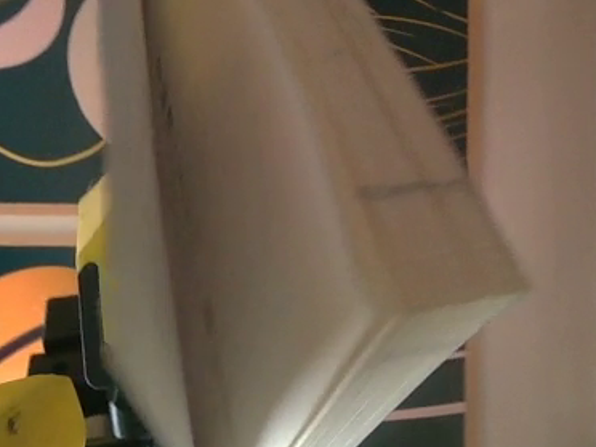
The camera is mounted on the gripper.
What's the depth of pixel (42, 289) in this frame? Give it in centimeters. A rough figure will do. Pixel (42, 289) sits about 67 cm away.
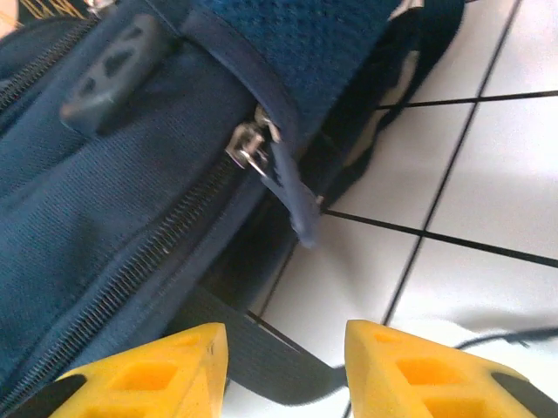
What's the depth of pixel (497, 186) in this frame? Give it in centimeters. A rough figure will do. Pixel (497, 186) sits about 19 cm away.
